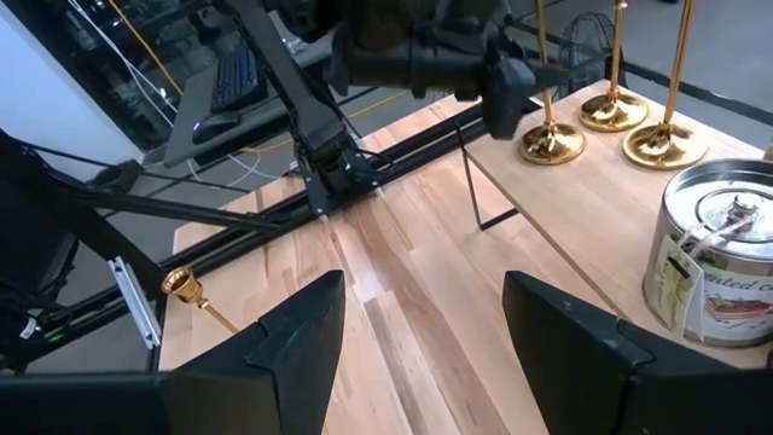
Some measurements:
Would the gripper still be short of the can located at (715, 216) after advancing 5 cm in the direction it points? Return JSON.
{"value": true}
How far left/right must the TCP travel to sit in line with the can, in centimeters? Return JSON. Count right as positive.
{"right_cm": 16.2}
